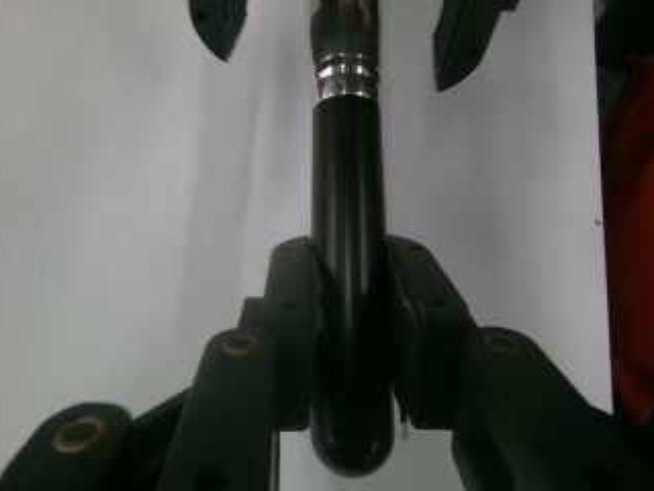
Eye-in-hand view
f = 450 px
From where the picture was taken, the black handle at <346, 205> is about 86 millimeters away.
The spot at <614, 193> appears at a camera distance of 230 millimeters.
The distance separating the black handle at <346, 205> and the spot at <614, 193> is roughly 202 millimeters.
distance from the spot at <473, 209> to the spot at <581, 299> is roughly 51 millimeters
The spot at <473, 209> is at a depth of 171 millimeters.
